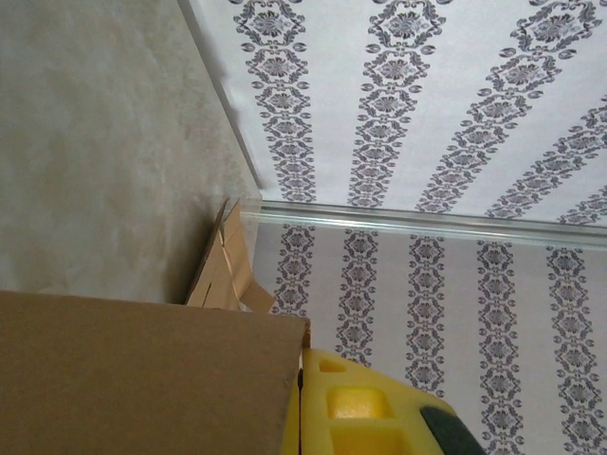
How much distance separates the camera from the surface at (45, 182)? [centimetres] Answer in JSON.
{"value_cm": 19.3}
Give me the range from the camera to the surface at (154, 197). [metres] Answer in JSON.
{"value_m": 0.309}
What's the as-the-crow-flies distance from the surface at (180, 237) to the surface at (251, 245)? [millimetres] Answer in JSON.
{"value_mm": 319}
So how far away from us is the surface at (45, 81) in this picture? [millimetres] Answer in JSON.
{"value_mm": 187}
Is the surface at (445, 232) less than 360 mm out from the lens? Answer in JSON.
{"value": false}
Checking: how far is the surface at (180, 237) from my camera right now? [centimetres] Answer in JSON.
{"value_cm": 36.9}
